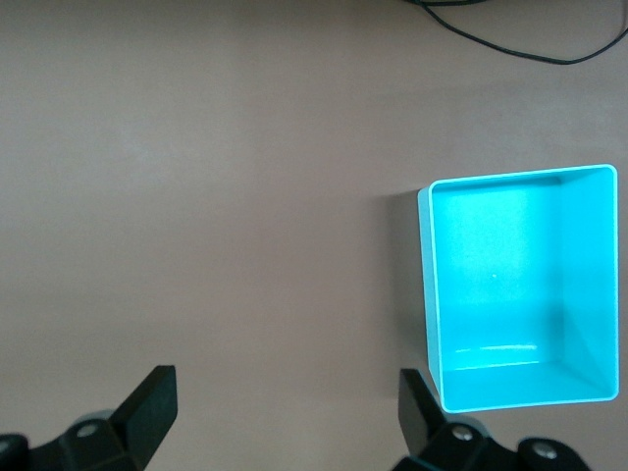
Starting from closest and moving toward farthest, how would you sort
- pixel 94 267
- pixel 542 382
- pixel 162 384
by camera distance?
pixel 162 384 < pixel 542 382 < pixel 94 267

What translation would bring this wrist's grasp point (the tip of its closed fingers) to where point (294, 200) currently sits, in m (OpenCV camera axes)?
(-0.022, -0.116, 0.424)

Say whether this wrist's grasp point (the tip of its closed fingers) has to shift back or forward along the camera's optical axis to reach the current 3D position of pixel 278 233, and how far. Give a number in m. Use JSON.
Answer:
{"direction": "forward", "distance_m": 0.430}

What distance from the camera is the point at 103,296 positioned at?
2.005 ft

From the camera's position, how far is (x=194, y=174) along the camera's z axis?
585mm

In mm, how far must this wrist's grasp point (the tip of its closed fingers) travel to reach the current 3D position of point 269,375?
492

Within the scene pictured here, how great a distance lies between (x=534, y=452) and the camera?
9.4cm

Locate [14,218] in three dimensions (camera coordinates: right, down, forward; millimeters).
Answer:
(-481, -30, 599)

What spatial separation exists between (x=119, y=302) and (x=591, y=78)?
80.6 cm

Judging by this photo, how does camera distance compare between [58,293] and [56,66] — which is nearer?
[56,66]

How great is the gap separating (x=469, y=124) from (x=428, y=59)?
0.11 metres

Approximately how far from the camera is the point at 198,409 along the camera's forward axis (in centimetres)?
63.1

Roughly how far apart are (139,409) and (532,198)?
0.62 meters

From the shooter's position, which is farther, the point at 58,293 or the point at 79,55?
the point at 58,293

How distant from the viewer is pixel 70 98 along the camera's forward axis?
57.5cm

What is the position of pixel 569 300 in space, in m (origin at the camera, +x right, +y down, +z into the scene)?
(0.395, 0.100, 0.587)

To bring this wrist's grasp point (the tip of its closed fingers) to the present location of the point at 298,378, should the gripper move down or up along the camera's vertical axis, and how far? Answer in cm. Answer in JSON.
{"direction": "down", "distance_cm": 17.2}

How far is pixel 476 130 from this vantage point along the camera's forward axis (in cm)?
57.1

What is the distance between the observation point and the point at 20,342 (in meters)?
0.62

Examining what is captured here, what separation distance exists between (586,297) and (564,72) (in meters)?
0.34

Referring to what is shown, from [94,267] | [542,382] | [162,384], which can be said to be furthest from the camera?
[94,267]

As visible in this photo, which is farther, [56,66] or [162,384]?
[56,66]

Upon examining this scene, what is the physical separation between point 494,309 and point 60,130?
28.99 inches

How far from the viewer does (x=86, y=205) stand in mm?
594

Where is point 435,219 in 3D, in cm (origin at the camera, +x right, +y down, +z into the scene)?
(18.5, -2.8, 58.9)

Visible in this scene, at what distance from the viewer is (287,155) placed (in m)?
0.58

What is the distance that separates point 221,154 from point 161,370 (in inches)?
18.90
